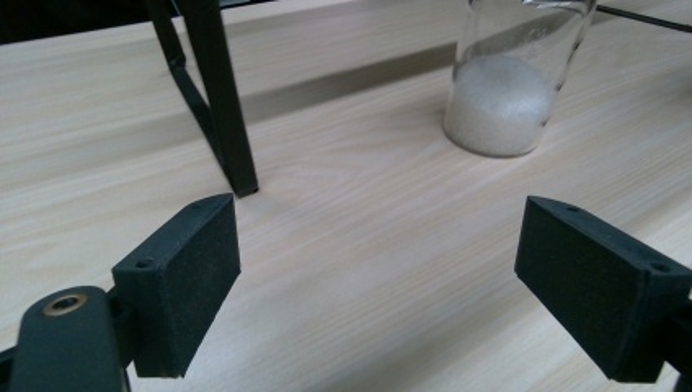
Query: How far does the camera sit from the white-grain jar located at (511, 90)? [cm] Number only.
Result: 20.2
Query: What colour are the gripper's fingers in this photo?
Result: The gripper's fingers are black.
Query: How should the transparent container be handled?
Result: It should be gripped gently around its sides and kept upright so that its contents do not spill.
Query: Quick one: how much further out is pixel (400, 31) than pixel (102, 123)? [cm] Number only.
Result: 13.0
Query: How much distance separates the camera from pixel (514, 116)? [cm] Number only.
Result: 20.8
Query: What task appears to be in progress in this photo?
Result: Possibly approaching a container to grasp it.
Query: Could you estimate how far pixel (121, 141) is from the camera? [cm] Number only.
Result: 24.4
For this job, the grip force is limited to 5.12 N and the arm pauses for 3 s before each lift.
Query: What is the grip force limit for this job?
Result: The grip force limit is 5.12 N.
